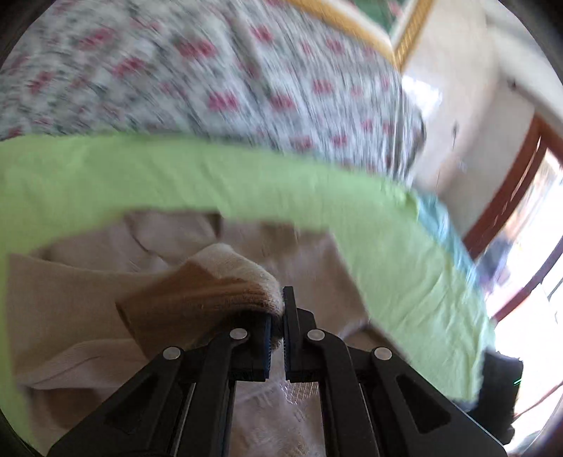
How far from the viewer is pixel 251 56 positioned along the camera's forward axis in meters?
0.25

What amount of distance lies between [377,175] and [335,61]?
1.188ft

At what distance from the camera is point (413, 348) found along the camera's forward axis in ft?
0.86

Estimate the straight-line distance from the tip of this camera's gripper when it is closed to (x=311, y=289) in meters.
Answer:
0.18

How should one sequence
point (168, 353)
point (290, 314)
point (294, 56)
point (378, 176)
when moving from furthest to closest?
point (378, 176)
point (294, 56)
point (290, 314)
point (168, 353)

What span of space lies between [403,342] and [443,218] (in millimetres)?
1029

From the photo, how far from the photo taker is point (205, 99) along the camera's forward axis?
0.27 meters

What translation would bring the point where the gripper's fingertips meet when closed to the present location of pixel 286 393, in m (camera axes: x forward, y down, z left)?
(0.057, 0.135, -0.010)

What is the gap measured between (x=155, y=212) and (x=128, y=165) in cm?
9.4

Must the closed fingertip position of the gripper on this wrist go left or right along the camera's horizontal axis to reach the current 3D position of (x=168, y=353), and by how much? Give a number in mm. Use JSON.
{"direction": "left", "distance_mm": 40}

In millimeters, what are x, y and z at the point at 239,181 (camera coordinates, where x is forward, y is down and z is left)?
(353, -90, 65)

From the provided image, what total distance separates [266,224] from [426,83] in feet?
3.23

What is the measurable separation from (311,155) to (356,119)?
146 mm

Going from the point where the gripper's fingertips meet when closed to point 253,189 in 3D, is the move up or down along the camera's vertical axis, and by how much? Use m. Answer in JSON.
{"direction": "up", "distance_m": 0.113}

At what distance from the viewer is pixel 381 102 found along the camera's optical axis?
414 millimetres

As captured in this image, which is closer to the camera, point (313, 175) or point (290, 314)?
point (290, 314)

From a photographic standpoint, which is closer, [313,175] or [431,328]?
[431,328]

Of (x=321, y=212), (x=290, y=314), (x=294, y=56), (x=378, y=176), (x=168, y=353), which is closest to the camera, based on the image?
(x=168, y=353)

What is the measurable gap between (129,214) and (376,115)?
1.794ft

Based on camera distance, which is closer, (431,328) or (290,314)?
(290,314)

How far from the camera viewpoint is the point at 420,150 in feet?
1.96

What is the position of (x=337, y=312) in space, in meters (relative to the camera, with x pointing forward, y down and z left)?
(0.284, 0.109, -0.084)

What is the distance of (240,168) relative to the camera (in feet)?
1.17

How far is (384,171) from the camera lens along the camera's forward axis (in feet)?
1.88

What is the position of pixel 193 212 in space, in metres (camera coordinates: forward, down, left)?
(0.293, -0.033, 0.122)

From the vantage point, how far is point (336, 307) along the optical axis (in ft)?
0.95

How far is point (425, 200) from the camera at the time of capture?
102.3 cm
